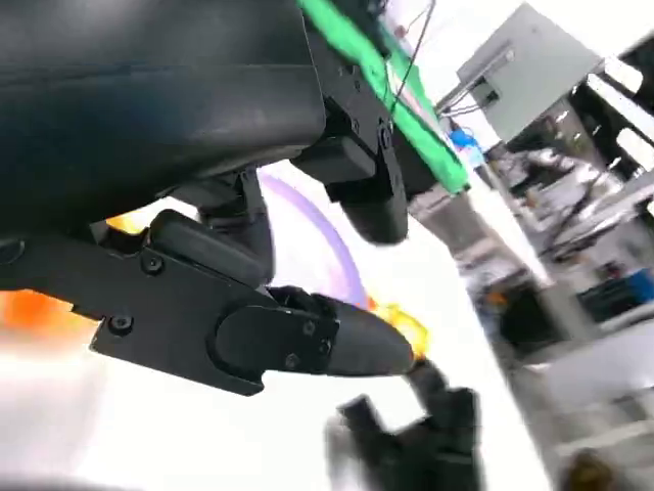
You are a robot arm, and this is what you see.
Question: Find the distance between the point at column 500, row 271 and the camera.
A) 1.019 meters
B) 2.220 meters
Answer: B)

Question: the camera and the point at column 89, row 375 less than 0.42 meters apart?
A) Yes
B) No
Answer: A)

